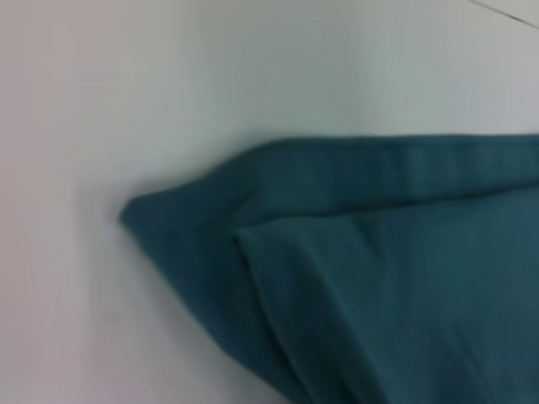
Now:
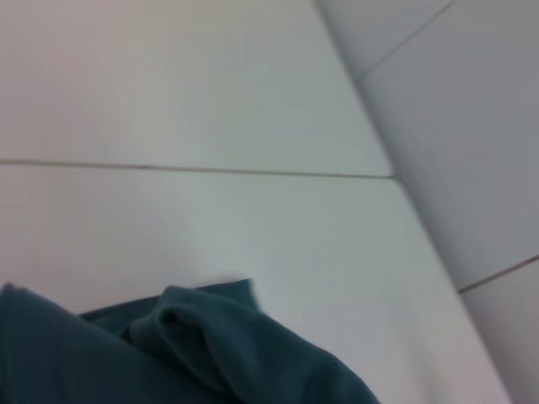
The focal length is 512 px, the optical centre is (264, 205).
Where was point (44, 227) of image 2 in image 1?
[453, 54]
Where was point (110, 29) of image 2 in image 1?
out of view
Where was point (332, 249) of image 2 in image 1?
out of view
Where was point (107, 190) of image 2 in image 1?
[497, 36]
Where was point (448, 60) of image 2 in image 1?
out of view
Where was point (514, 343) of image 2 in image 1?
out of view
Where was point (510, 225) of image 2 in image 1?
out of view
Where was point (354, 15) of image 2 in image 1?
out of view
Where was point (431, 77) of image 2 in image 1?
out of view
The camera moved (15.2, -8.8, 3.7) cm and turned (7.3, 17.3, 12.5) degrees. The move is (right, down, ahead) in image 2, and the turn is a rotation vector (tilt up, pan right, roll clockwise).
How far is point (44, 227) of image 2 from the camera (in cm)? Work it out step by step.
Match in image 1: (453, 54)
Lens distortion: small
Corrected for the turn = (453, 54) rotated by (-7.3, -17.3, -12.5) degrees = (262, 111)
Shift in x = 262 − 44 = 218 px
Pixels from centre = 262 − 264 = -2 px
Depth = (focal length × move right − pixels from centre × move ahead) / shift = (512 × 15.2 − (-2) × 3.7) / 218 = (7782.4 − (-7.4)) / 218 = 7789.8 / 218 = 35.7 cm
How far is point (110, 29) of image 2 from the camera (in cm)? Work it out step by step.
Match in image 1: out of view, so can't triangulate
Depth by eye ≈ 50.9 cm
